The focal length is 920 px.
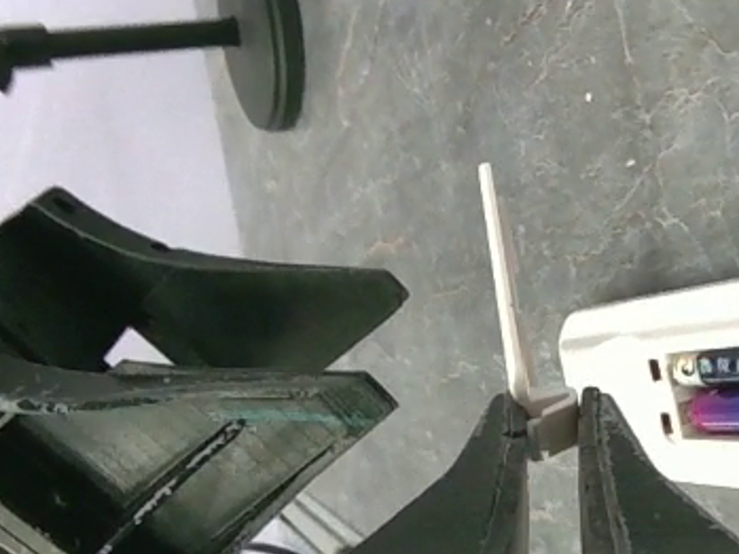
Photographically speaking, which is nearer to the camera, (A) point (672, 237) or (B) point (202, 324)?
(A) point (672, 237)

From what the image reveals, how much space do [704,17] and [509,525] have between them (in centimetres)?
16.1

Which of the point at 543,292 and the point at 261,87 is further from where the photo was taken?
the point at 261,87

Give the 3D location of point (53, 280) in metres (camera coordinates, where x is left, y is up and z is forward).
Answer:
(0.095, -0.001, 0.312)

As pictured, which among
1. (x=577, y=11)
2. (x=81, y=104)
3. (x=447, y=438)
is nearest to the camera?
(x=577, y=11)

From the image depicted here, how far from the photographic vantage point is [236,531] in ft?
0.805

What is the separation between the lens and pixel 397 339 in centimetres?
45.2

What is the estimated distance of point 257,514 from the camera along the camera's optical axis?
0.244 metres

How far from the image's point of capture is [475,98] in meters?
0.327

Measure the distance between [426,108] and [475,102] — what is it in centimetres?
4.4

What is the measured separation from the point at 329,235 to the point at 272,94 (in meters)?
0.082

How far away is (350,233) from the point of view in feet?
1.610

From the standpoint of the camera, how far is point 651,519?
0.286 ft

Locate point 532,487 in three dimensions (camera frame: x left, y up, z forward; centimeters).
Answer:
(-1.8, -2.3, 10.0)

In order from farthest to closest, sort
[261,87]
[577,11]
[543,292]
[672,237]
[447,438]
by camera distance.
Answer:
[261,87] > [447,438] > [543,292] > [577,11] > [672,237]

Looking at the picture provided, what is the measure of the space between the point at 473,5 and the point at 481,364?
0.452 ft

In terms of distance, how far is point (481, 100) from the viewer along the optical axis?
12.73 inches

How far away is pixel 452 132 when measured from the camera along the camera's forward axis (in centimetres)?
35.1

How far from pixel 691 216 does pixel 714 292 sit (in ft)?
0.107

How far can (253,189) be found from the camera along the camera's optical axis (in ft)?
2.212

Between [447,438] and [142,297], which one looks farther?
[447,438]

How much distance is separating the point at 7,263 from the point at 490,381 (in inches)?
6.69

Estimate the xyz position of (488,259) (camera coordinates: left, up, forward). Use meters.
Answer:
(-0.045, 0.007, 0.341)
